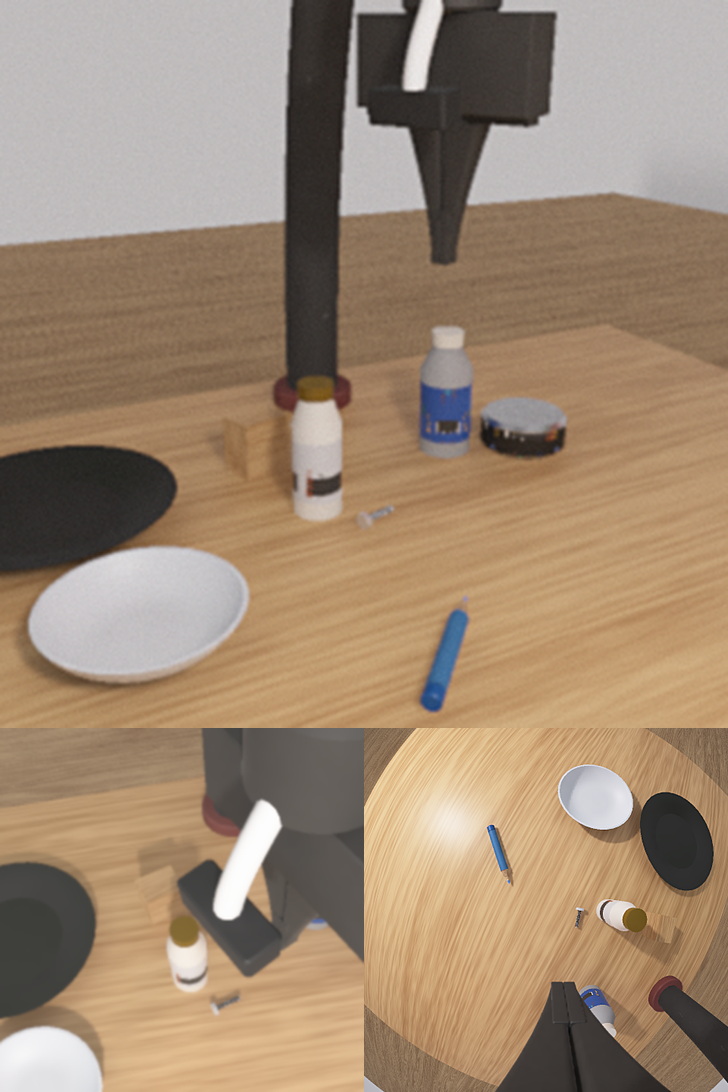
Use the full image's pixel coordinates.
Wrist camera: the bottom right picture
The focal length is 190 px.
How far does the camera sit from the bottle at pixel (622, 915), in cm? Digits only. 23
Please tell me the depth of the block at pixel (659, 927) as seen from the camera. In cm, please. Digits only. 28
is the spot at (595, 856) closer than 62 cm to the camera Yes.
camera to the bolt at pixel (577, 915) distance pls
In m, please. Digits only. 0.32
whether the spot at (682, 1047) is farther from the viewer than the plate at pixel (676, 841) Yes.
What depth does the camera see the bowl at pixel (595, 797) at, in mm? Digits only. 303
